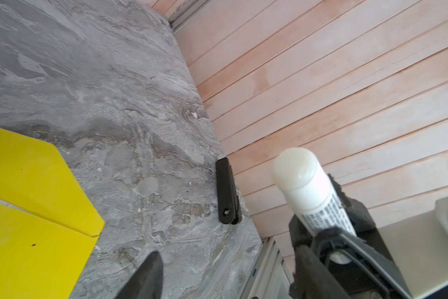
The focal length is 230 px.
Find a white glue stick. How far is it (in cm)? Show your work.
Pixel: (301, 179)
Edges: (292, 209), (332, 185)
Size in pixels = √((332 - 292)² + (209 - 185)²) = 47 px
Actual size ≈ 2.4 cm
Depth = focal length × actual size / size in pixels = 230 × 2.4 / 47 = 11.7 cm
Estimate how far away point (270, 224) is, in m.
0.731
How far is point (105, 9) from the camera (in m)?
0.485
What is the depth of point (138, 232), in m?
0.351
